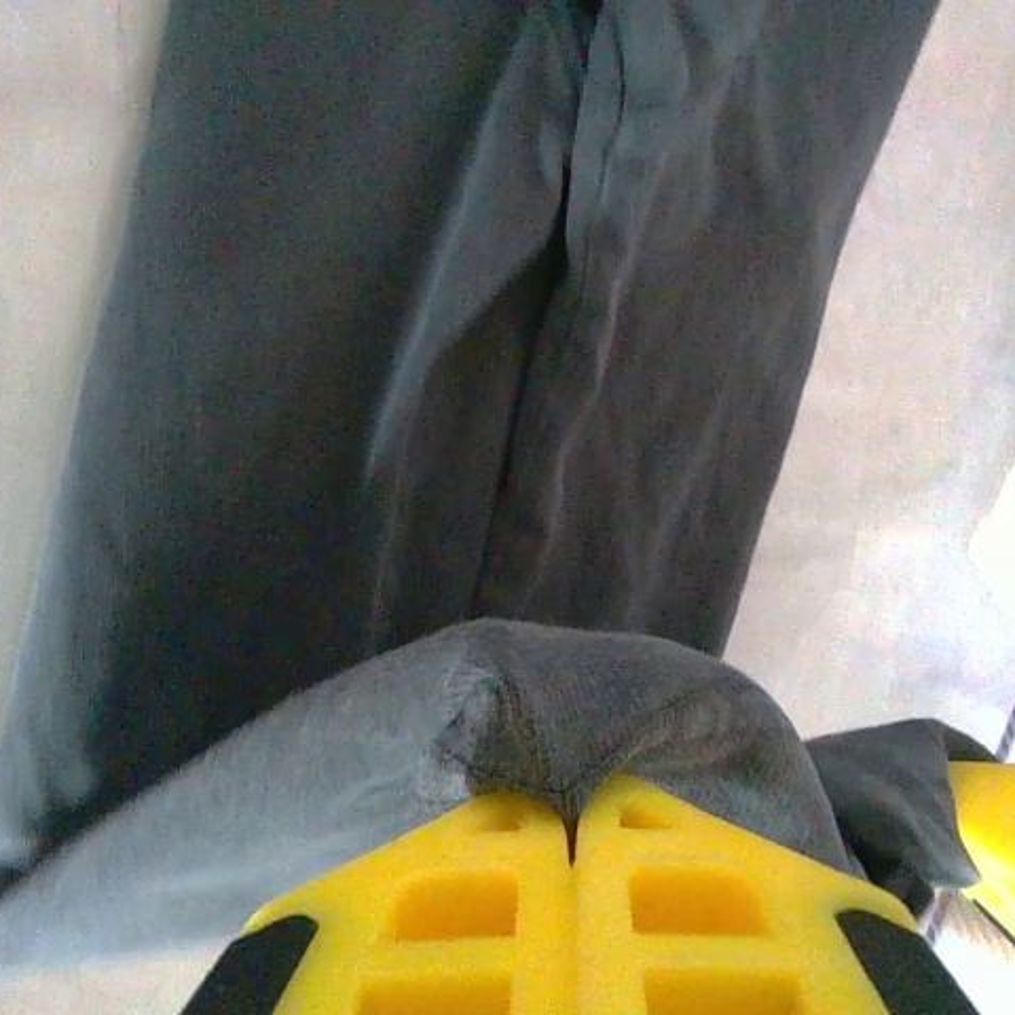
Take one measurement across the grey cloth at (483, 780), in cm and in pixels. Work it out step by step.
Actual size: about 21.0 cm
Opposite edges: (123, 806), (977, 746)
Size in pixels = sqrt((977 - 123)^2 + (806 - 746)^2) = 856 px
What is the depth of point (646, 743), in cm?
9.4
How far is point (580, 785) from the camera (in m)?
0.09
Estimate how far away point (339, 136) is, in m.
0.18
